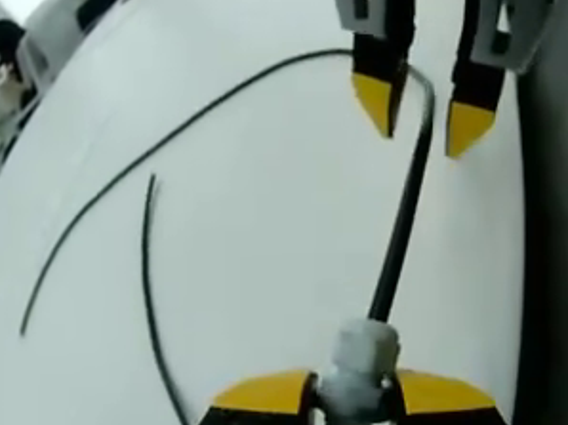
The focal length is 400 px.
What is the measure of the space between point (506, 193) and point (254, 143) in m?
0.223

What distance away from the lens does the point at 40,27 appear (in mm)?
1877

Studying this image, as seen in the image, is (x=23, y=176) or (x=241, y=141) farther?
(x=23, y=176)

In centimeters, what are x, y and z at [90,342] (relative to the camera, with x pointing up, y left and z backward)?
(-12.9, 19.8, -35.9)

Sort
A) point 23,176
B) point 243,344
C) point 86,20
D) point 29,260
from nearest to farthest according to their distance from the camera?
1. point 243,344
2. point 29,260
3. point 23,176
4. point 86,20

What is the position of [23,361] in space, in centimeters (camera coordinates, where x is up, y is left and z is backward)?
(-19.2, 34.5, -41.9)

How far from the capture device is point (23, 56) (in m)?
1.864

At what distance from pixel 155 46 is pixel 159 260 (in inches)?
18.54

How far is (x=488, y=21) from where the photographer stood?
0.395 ft

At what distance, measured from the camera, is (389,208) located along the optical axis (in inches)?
10.18

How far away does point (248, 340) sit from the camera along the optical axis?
0.875ft

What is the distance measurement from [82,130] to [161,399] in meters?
0.525

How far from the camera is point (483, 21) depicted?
0.401 ft

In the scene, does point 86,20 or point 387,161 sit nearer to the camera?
point 387,161

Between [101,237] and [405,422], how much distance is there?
422 mm

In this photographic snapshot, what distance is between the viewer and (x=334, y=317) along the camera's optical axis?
243mm

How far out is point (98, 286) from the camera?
15.40 inches
